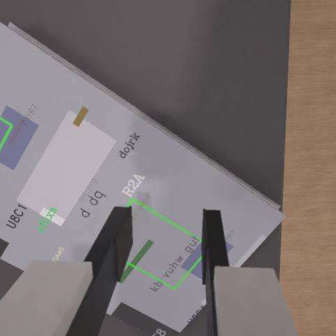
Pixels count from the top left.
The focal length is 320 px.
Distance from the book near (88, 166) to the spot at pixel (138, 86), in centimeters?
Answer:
5.3 cm.
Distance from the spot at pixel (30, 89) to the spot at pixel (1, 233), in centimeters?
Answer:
9.1 cm.
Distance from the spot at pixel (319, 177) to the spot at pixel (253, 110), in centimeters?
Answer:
88.9 cm.
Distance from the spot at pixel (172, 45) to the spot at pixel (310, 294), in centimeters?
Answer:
119.4 cm.
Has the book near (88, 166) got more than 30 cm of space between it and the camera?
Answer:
No.
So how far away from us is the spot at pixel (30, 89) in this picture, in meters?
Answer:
0.172 m.
